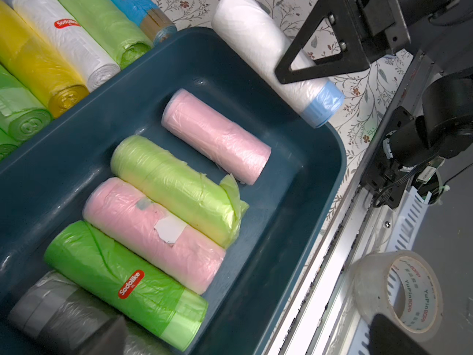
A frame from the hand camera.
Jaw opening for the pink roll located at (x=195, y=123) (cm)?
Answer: Roughly 5.0 cm.
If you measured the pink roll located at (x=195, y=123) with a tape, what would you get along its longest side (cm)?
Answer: Roughly 13.0 cm.
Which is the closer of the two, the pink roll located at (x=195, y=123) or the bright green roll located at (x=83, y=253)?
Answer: The bright green roll.
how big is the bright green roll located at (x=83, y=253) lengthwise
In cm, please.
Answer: Roughly 14.2 cm.
